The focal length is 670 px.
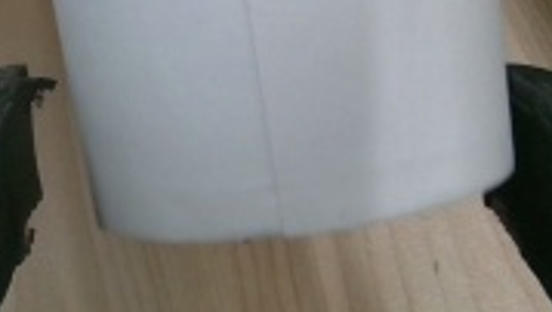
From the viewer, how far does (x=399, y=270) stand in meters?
0.173

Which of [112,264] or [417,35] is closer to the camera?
[417,35]

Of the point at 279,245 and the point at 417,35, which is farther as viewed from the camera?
the point at 279,245

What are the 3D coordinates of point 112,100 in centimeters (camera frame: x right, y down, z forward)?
(-2.2, -0.7, 8.8)

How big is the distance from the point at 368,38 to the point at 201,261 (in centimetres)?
10.6

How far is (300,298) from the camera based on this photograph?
172 mm

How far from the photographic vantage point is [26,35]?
0.199 meters

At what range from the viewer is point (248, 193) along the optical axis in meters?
0.087

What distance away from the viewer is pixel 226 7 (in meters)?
0.081

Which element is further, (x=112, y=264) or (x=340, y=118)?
(x=112, y=264)

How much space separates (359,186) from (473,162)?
0.015 m

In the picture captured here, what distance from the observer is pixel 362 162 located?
0.087 m

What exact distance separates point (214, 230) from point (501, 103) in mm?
38

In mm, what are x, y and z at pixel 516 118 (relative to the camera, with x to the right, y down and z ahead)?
(31, -5, 90)

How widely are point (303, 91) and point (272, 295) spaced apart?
0.322 feet

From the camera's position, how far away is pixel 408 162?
88 mm

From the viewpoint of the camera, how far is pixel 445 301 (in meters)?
0.170

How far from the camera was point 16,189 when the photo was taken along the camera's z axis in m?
0.088

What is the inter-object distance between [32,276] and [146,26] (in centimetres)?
11.6

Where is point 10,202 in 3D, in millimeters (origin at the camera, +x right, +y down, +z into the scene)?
(-35, 6, 86)

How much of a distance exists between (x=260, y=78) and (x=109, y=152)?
0.024 m
